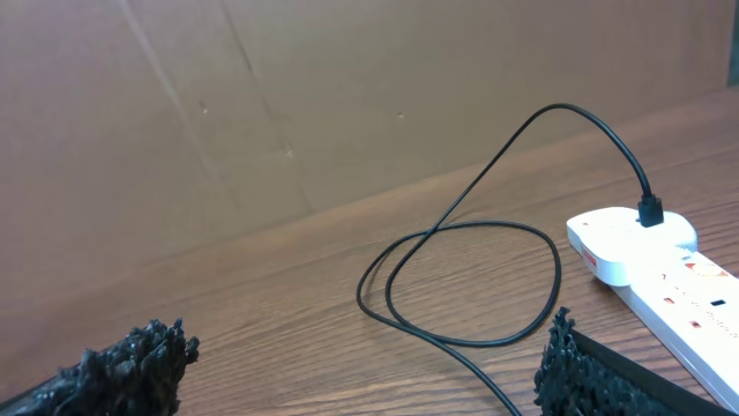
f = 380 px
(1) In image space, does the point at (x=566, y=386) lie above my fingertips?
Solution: no
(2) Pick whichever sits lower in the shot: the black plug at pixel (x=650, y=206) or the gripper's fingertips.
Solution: the gripper's fingertips
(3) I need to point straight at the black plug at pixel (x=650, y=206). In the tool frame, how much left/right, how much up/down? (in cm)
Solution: right by 20.4cm and down by 4.0cm
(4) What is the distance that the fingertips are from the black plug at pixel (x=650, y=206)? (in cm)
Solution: approx. 27.1cm
